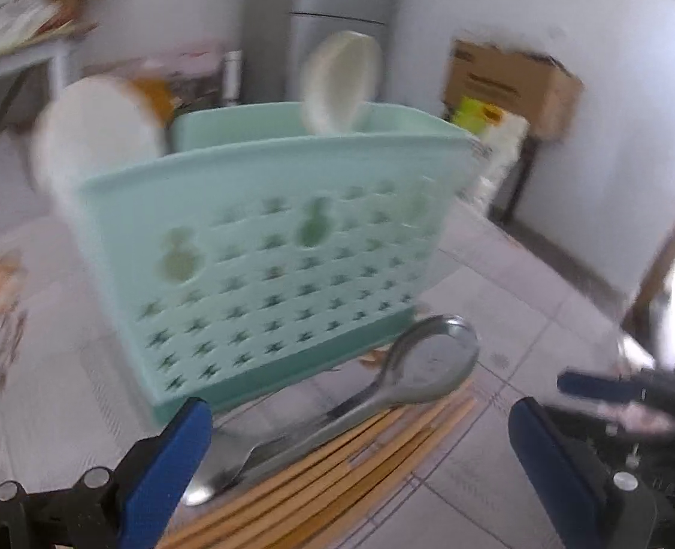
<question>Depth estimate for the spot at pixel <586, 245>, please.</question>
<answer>Roughly 127.7 cm</answer>
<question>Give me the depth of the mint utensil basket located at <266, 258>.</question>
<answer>Roughly 15.0 cm</answer>
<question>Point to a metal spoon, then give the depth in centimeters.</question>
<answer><416, 372>, 20.4 cm</answer>
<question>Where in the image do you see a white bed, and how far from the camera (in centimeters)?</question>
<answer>Not in frame</answer>
